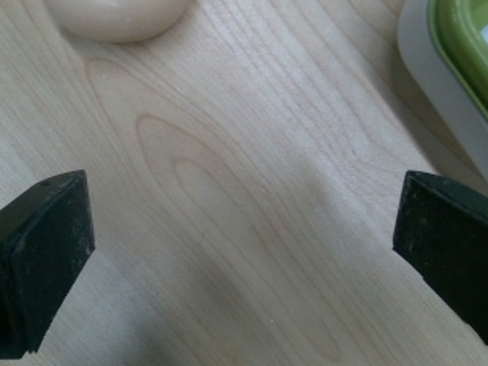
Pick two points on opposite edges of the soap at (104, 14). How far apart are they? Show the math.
True size ≈ 4.3 cm
Edges: (53, 14), (181, 14)
Apparent size = 181 - 53 = 128 px
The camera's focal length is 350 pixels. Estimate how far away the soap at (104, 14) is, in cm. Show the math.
Depth = focal length × true size / apparent size = 350 × 4.3 / 128 = 11.8 cm
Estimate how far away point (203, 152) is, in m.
0.133
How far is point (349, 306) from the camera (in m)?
0.135
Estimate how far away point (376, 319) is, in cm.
13.5
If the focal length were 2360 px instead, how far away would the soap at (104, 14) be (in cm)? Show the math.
Depth = focal length × true size / apparent size = 2360 × 4.3 / 128 = 79.3 cm
